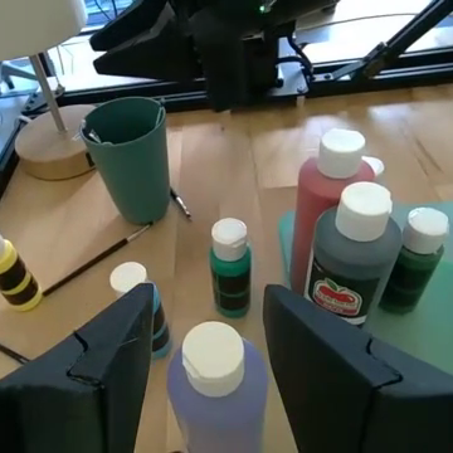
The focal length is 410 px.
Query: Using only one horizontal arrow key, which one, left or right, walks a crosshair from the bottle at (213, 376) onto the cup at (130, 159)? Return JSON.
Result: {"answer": "left"}
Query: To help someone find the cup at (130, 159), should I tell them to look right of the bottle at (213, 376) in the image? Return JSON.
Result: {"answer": "no"}
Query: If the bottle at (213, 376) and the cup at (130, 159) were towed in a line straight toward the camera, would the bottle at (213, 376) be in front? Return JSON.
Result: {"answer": "yes"}
